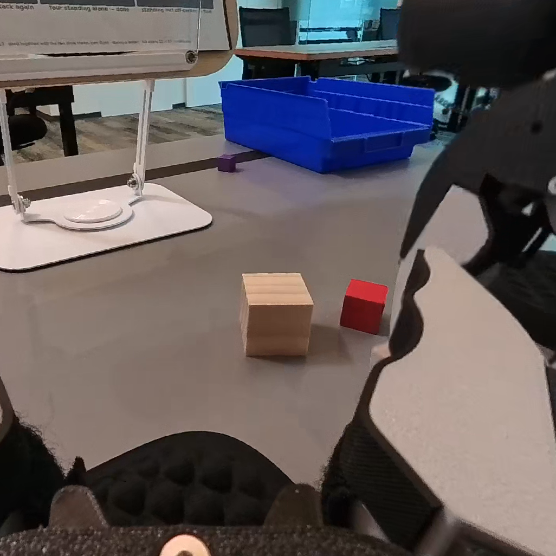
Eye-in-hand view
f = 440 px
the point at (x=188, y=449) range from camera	19.2 cm
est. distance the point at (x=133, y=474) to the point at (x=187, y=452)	2.5 cm
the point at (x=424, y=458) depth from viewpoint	7.2 cm
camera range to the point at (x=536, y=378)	8.9 cm
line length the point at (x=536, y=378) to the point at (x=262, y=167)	60.8 cm
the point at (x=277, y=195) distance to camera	55.6 cm
